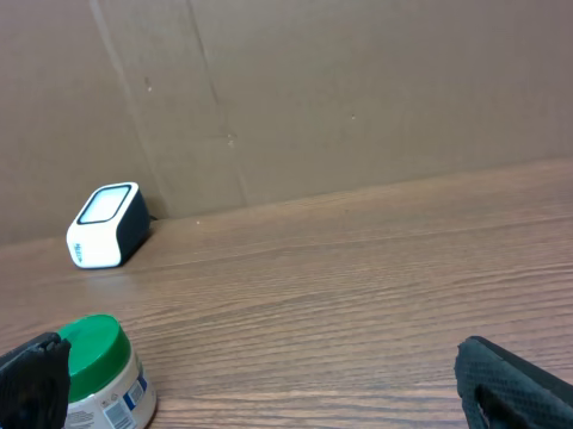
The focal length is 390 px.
camera to pixel (x=408, y=367) distance pls
Give it in cm. Digits only.
=> 30.6
camera to pixel (x=53, y=288) distance pls
Give it in cm. Digits only.
=> 54.4
camera to pixel (x=2, y=157) distance pls
Give it in cm. Digits only.
=> 68.1
camera to pixel (x=266, y=366) distance pls
Give it in cm. Digits only.
=> 33.6
camera to pixel (x=522, y=366) distance pls
Give it in cm. Digits only.
=> 7.7
camera to pixel (x=454, y=391) distance pls
Give it in cm. Digits only.
=> 28.0
